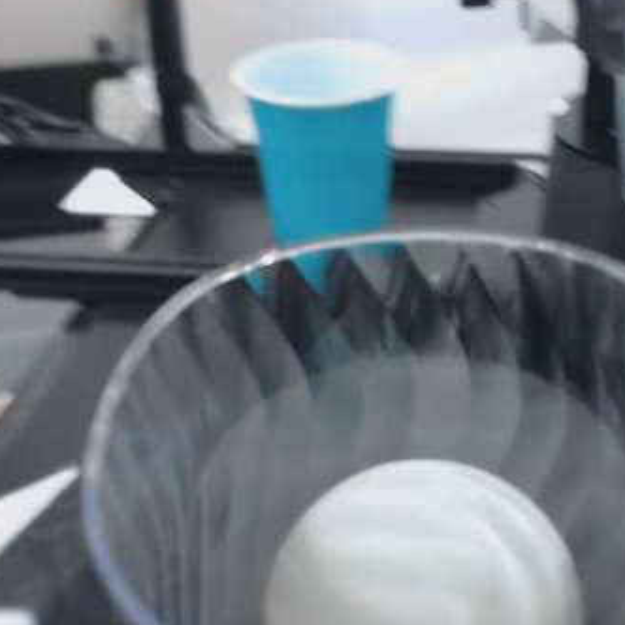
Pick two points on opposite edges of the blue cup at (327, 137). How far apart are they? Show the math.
Actual span ≈ 7.3 cm
Opposite edges: (259, 150), (389, 126)
Span in pixels = √((389 - 259)² + (150 - 126)²) = 132 px
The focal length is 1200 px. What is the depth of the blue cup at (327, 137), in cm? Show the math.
Distance = focal length · actual span / span in pixels = 1200 · 7.3 / 132 = 66.4 cm
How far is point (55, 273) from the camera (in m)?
0.696
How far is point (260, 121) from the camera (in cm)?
65.5
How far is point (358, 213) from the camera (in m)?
0.685
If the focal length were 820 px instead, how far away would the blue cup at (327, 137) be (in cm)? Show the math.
Distance = focal length · actual span / span in pixels = 820 · 7.3 / 132 = 45.3 cm
